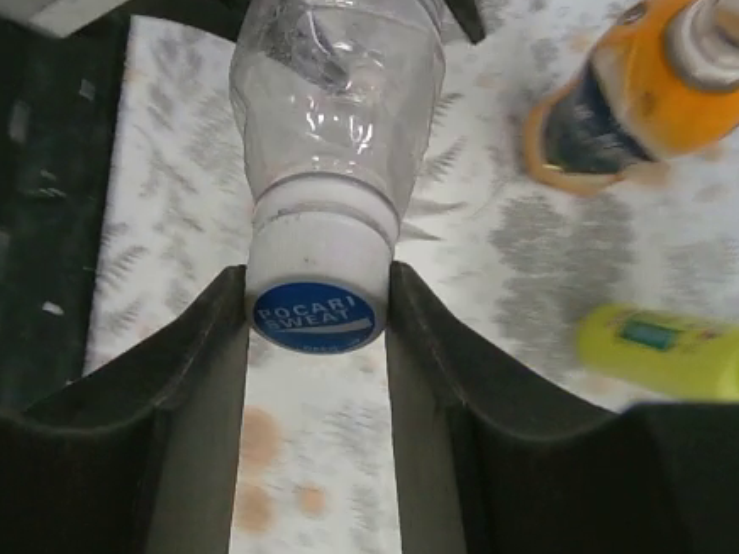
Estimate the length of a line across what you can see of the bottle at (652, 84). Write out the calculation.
True size ≈ 6.2 cm
Edges: (623, 13), (682, 154)
Size in the image = √((682 - 623)² + (154 - 13)²) = 153 px
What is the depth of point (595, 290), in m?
0.417
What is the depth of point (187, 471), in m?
0.079
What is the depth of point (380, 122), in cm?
15.2
